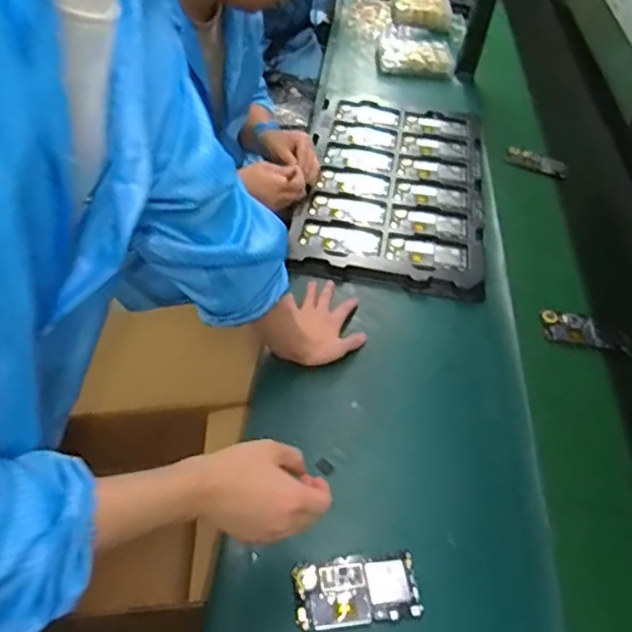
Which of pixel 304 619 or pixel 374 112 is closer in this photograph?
pixel 304 619

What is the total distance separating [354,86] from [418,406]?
878 millimetres

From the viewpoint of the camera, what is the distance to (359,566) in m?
0.669

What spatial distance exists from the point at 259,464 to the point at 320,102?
3.368ft

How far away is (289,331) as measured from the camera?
82.6 cm

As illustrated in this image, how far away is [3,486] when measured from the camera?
369 millimetres

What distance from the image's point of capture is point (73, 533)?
14.92 inches

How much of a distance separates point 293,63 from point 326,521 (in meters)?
1.479

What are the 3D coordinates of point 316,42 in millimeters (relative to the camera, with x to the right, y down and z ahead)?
(3, -836, 1933)

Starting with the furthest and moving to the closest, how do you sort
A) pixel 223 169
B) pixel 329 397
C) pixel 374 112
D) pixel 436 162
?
pixel 374 112 → pixel 436 162 → pixel 329 397 → pixel 223 169

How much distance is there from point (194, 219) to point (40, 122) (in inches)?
11.93

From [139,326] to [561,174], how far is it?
897 mm

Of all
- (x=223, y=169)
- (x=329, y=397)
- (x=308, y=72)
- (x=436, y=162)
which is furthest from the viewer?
(x=308, y=72)

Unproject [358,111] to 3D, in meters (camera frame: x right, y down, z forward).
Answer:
(0.091, -0.439, 1.351)

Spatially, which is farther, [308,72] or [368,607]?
[308,72]

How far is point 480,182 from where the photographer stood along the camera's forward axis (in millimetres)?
1189

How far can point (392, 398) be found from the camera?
841 millimetres

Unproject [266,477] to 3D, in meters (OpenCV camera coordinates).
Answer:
(-0.041, 0.133, 0.520)

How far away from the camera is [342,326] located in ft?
2.982

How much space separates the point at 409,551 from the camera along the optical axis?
2.261 feet

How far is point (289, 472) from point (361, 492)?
0.217 m

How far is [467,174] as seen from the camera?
1.206m

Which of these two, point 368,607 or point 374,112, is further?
point 374,112
